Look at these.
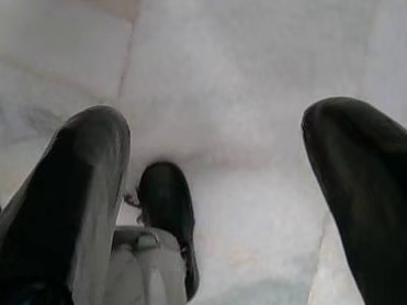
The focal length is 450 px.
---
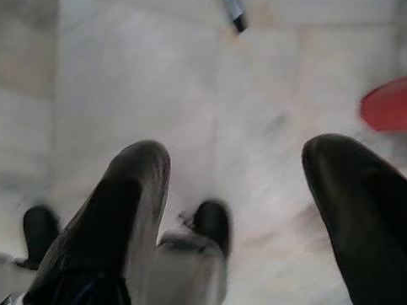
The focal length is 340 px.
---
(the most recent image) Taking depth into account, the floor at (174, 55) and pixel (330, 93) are 298 mm apart.
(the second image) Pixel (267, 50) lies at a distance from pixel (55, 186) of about 485 mm.
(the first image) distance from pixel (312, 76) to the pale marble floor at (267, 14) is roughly 105 mm
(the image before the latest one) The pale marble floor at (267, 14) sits 610 mm from the camera.
